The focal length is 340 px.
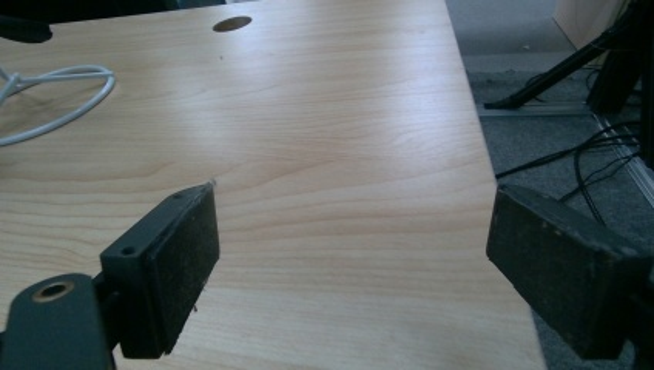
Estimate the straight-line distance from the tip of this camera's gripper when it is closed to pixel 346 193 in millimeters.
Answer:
73

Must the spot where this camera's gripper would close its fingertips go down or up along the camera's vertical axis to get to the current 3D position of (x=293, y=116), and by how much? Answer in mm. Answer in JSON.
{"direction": "up", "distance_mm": 59}

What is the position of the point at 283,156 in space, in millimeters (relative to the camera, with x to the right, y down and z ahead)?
(-27, -19, 214)

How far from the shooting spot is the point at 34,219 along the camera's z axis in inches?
8.05

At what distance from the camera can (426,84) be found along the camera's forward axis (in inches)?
9.89

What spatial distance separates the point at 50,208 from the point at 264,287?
0.161 metres

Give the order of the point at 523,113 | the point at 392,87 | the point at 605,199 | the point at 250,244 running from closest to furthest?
the point at 250,244 → the point at 392,87 → the point at 605,199 → the point at 523,113

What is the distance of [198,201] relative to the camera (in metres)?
0.086

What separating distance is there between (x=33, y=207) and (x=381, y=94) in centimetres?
24.7

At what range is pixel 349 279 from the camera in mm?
150

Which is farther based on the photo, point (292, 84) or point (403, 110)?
point (292, 84)

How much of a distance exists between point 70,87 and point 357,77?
0.980ft

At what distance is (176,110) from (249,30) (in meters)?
0.165

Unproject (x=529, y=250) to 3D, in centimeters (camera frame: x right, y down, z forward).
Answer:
(5.0, 1.6, 8.1)

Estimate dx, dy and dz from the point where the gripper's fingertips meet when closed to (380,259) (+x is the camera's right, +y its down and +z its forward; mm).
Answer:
(16, 26, 43)

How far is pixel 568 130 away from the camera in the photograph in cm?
115.3

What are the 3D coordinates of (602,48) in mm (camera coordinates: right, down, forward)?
(865, -429, 1038)

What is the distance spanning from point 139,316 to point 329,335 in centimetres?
8.6

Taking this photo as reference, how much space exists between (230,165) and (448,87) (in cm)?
16.5

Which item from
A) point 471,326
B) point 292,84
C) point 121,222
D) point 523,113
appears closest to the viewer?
point 471,326

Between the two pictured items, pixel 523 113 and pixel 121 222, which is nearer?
pixel 121 222

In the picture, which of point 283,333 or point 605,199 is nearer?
point 283,333

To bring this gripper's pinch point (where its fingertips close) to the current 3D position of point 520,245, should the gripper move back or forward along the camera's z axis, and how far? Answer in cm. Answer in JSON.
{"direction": "back", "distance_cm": 2.8}

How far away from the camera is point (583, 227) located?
71mm

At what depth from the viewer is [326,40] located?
1.090 feet

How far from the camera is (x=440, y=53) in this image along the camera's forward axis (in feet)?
0.925

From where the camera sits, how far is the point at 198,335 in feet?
0.464
